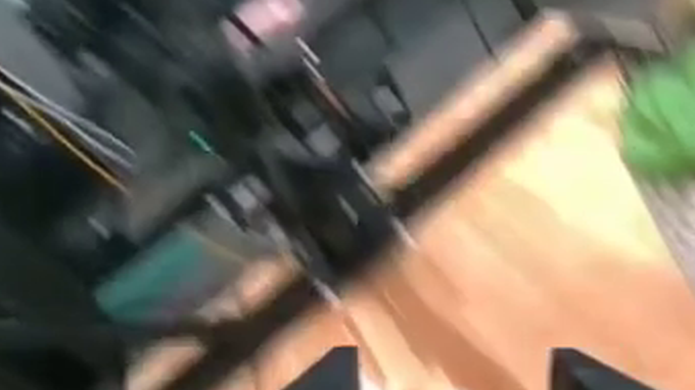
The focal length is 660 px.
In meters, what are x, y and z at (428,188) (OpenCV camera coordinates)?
(0.097, -0.006, 0.778)

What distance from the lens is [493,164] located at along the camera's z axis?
743 millimetres

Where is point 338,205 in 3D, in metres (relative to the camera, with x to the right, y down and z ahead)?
(-0.008, 0.013, 0.739)

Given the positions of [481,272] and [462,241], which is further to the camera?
[462,241]

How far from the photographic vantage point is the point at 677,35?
0.392 metres

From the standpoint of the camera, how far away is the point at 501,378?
1.640ft

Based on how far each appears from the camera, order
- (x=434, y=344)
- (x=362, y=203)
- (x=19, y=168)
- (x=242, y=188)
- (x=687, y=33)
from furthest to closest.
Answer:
(x=19, y=168) → (x=362, y=203) → (x=434, y=344) → (x=242, y=188) → (x=687, y=33)

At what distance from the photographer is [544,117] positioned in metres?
0.748

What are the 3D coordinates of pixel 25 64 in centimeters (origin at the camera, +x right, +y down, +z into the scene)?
(-156.7, -62.9, 343.0)

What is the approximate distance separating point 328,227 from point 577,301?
12.20 inches

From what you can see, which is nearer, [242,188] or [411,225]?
[242,188]

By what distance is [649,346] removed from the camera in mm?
434

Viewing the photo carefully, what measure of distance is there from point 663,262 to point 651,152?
0.567 ft

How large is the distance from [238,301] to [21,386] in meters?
0.254

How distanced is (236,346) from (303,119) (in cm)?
33.9

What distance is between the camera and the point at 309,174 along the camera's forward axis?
0.542m

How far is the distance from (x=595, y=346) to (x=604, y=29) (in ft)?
1.582

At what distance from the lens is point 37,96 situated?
3481mm

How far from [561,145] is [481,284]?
7.37 inches

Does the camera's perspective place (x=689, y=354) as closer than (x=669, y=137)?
No

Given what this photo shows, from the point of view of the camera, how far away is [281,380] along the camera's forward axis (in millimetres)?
698

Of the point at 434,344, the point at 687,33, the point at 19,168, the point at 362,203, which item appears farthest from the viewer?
the point at 19,168

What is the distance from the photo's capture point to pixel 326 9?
1.150m
